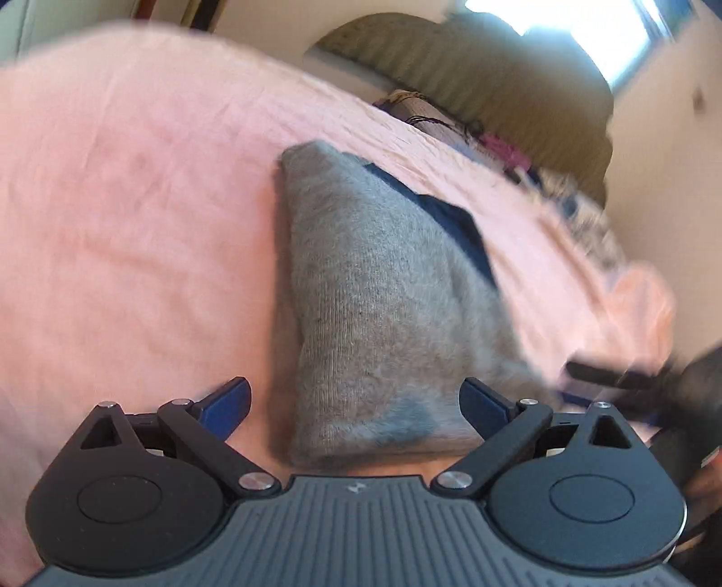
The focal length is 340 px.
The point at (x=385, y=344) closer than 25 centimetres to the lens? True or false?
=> True
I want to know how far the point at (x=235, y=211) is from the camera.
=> About 21.8 centimetres
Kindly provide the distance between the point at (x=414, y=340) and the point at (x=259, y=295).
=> About 9.0 centimetres
